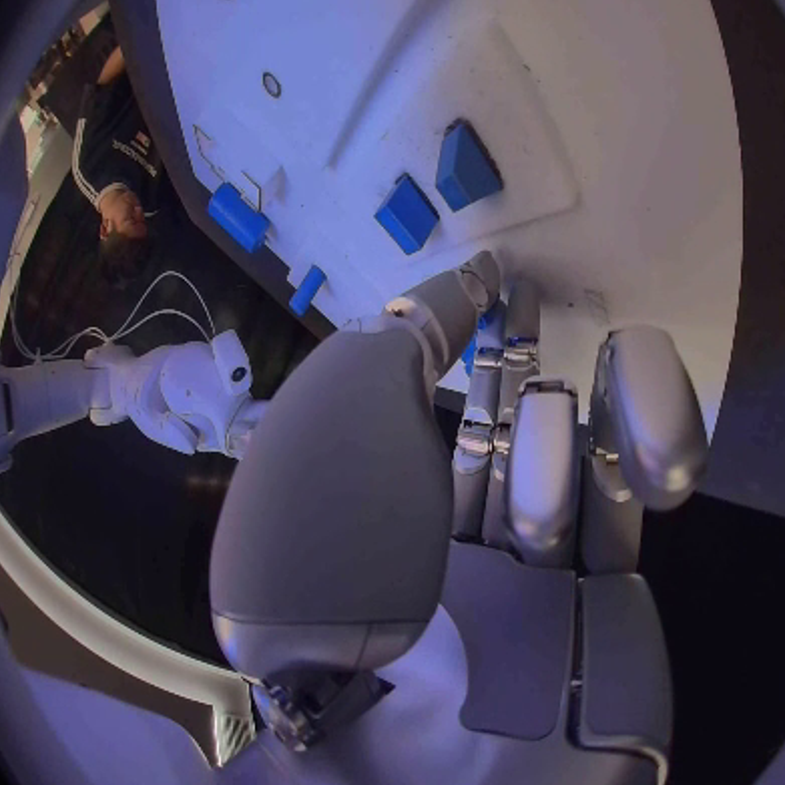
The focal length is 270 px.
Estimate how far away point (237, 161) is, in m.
0.131
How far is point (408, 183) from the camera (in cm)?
9.9
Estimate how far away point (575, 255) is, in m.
0.095
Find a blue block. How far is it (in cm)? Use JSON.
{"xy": [406, 211], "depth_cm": 10.0}
